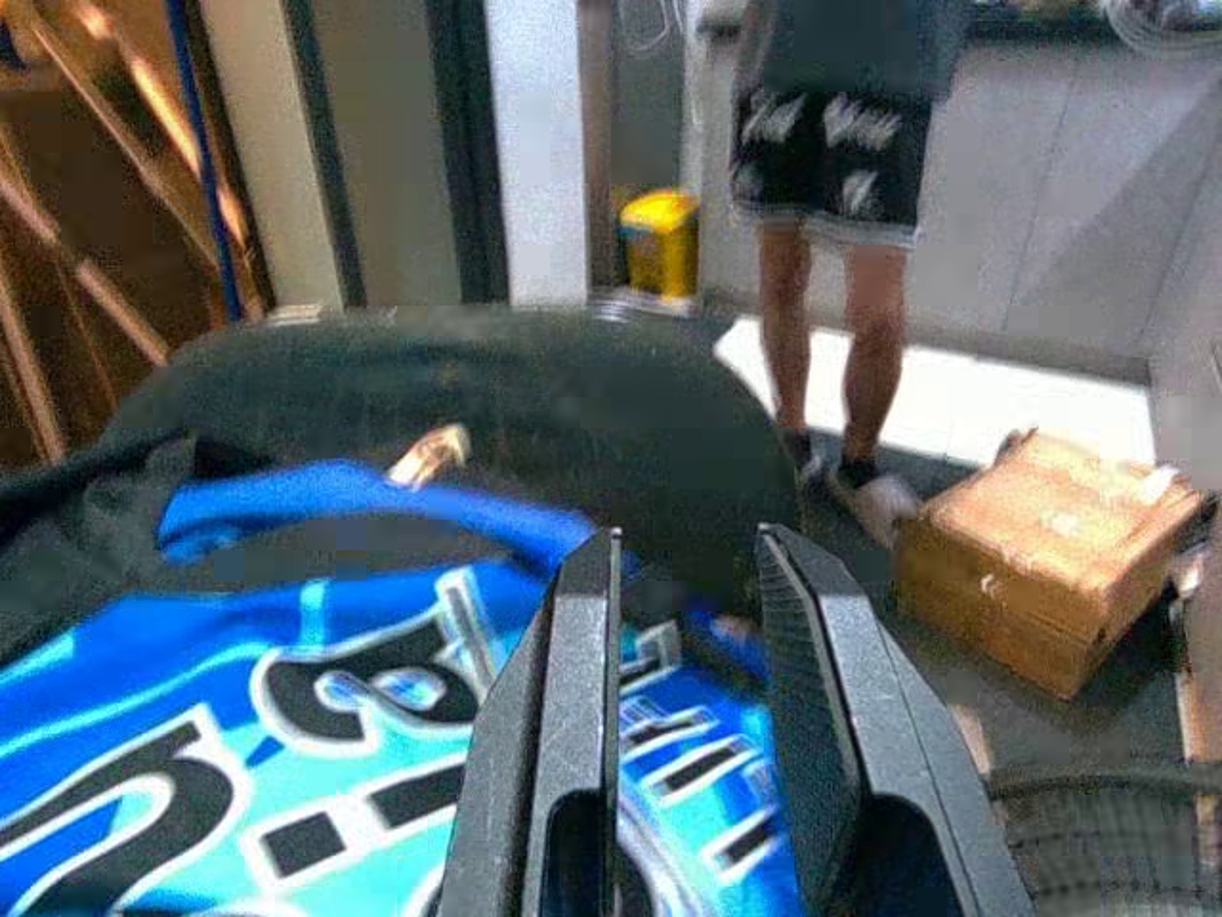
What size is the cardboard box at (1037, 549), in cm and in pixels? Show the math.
True size ≈ 35.2 cm
Opposite edges: (978, 652), (1094, 454)
Apparent size = sqrt((1094 - 978)^2 + (652 - 454)^2) = 229 px
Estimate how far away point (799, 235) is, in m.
1.216
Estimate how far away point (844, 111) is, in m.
1.073
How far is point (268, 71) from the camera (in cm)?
85.2
